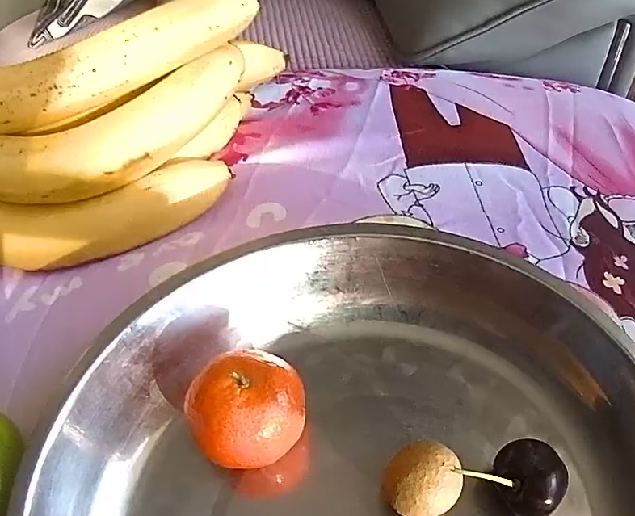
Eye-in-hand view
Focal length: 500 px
Relative to the camera, the spot at x=78, y=195 sits at a depth of 23.1 cm.
The depth offset of the spot at x=456, y=216 relative to the spot at x=489, y=364 is 6.5 cm.
From the lens, the spot at x=590, y=52 is about 41.3 cm away.
Of the spot at x=213, y=210 and the spot at x=483, y=332, the one sitting further away is the spot at x=213, y=210.
From the viewpoint of this photo, the spot at x=92, y=103 is 23.1 cm away.
The estimated distance from the spot at x=590, y=52 to the spot at x=456, y=216 is 32.0 cm.
The spot at x=213, y=210 and the spot at x=483, y=332 sit about 15.3 cm from each other.
Going straight from the spot at x=78, y=195 to the spot at x=489, y=364 covers 20.7 cm.
